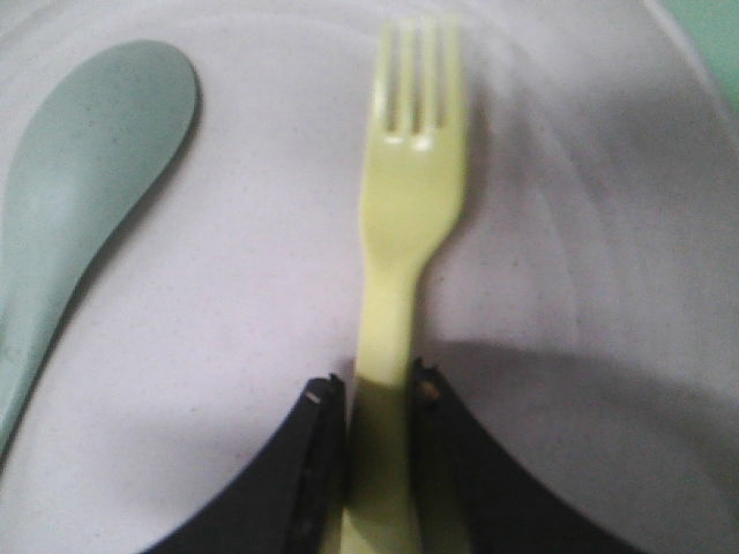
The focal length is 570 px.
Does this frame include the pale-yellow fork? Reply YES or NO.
YES
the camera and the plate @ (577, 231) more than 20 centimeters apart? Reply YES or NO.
NO
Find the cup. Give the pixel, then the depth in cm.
I can't tell, because I don't see any cup.
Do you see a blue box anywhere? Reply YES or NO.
NO
